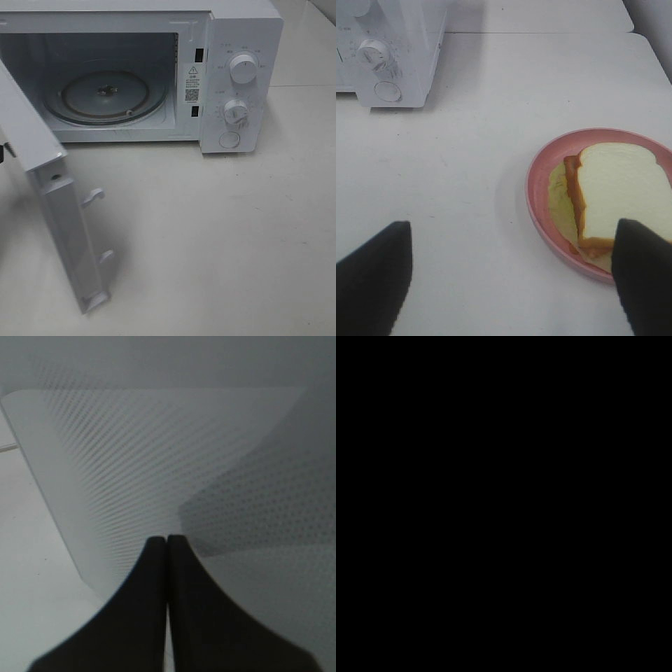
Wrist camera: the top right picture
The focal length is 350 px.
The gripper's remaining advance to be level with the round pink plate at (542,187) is 275 millimeters.
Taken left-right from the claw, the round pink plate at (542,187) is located 42 millimeters to the right.
